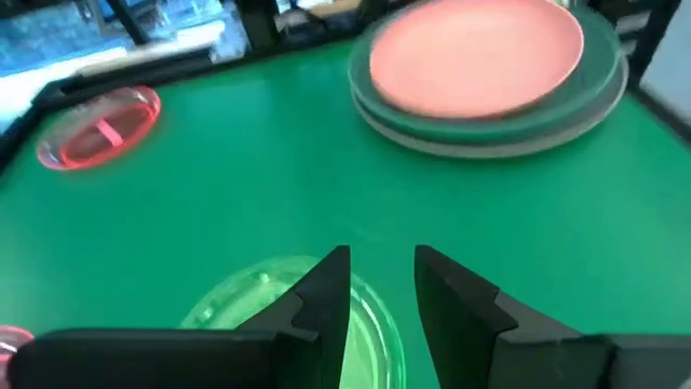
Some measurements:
Input: Measure how far the surface at (498, 269) and the surface at (51, 97) are from each other.
Output: They're about 25.7 inches apart.
Input: quick check: the surface at (16, 152) or the surface at (635, 204) closer to cam?
Output: That's the surface at (635, 204).
Input: How far away does the surface at (51, 97) sit from the point where this was shot?
Output: The depth is 20.6 inches.
Input: Estimate the distance from the camera to the surface at (443, 195).
Output: Maybe 11.4 inches.
Input: If I drew a straight line from the surface at (463, 75) to the surface at (518, 29), how long would it be?
Output: Estimated: 3.4 inches.
Input: please estimate depth for the surface at (518, 29)
Output: Approximately 14.5 inches.
Input: camera to the surface at (498, 269) distance pls
Output: Estimated at 9.4 inches.
